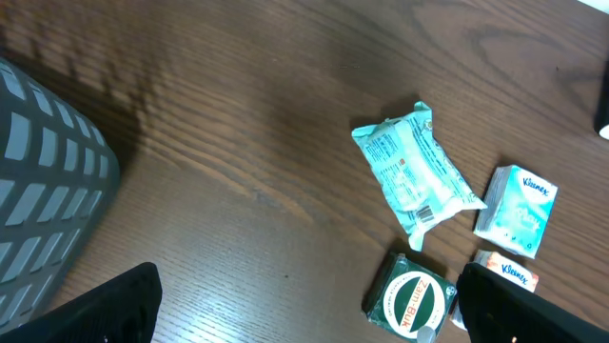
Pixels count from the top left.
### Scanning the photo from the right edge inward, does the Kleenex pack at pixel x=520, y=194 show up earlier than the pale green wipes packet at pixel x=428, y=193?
yes

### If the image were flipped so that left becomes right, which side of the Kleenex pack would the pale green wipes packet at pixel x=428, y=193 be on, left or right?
right

